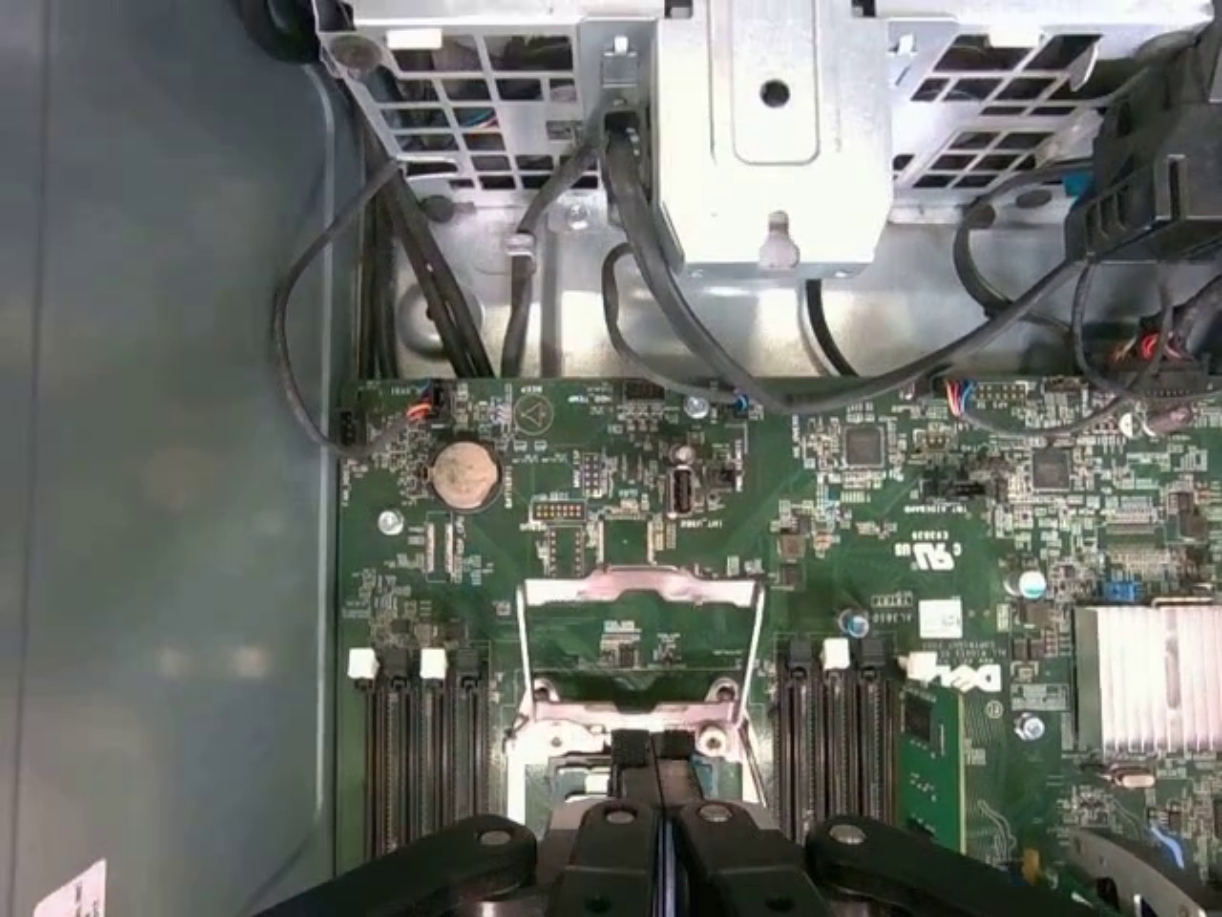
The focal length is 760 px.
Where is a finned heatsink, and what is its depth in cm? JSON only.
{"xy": [1148, 658], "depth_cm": 22.0}
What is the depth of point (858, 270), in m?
0.161
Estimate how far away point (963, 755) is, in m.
0.195
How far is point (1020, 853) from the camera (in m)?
0.226
